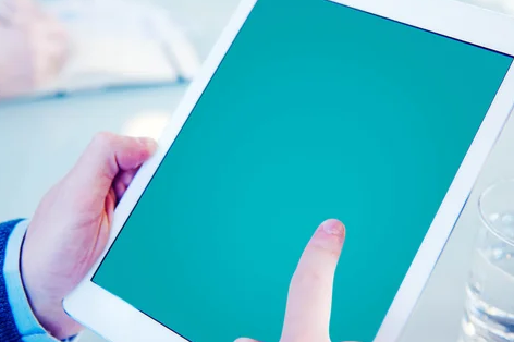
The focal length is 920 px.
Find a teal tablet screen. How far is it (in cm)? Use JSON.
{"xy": [303, 170], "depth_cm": 51.1}
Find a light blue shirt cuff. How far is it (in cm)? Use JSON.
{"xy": [22, 301], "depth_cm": 54.1}
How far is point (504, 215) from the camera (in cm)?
55.6
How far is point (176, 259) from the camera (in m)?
0.51
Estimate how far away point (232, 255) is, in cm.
50.4
